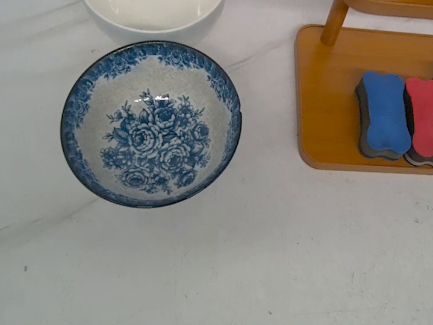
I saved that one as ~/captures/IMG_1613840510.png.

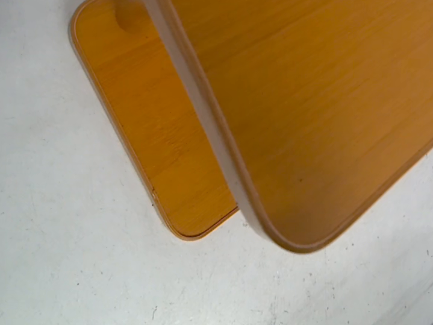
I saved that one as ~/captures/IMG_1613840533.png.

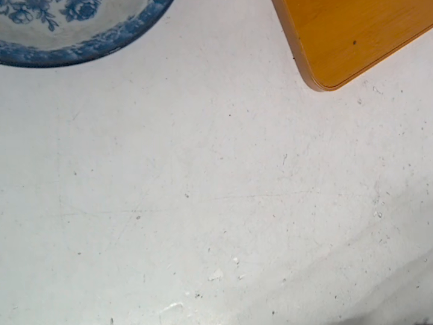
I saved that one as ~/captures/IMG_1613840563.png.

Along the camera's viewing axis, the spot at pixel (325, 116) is 26.3 cm out.
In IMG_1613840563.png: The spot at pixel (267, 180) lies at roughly 25.2 cm from the camera.
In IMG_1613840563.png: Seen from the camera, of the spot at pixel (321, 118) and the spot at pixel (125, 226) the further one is the spot at pixel (321, 118).
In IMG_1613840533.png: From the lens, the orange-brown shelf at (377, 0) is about 11.2 cm away.
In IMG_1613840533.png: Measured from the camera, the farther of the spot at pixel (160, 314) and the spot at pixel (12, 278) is the spot at pixel (160, 314).
